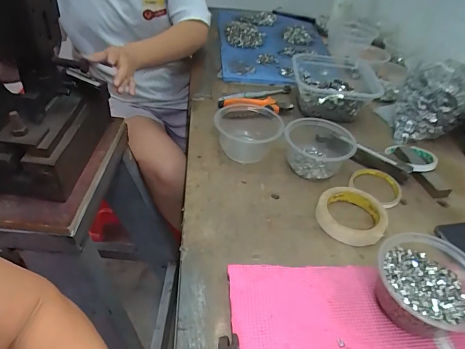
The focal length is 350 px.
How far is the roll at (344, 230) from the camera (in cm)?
51.7
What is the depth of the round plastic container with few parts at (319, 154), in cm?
60.3
